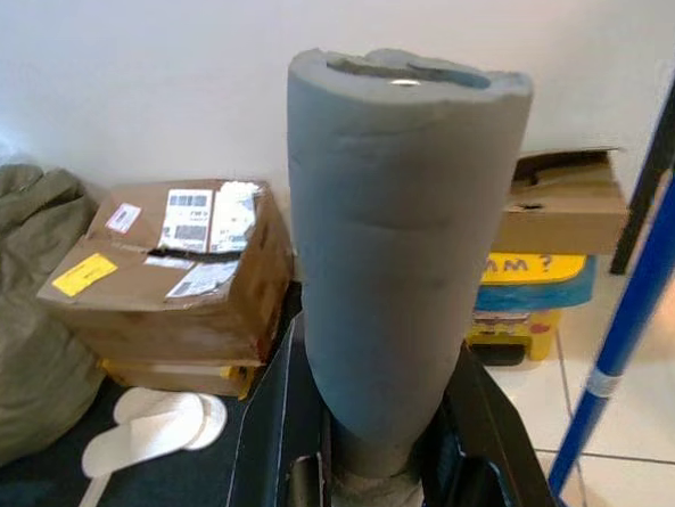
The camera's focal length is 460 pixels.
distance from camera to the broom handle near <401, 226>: 0.066 meters
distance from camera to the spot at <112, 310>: 0.775 meters
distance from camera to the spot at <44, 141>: 0.915 meters
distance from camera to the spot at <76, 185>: 0.973 meters
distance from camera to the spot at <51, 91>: 0.823 meters
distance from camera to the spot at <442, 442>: 0.068 meters
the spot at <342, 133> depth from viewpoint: 0.062 meters
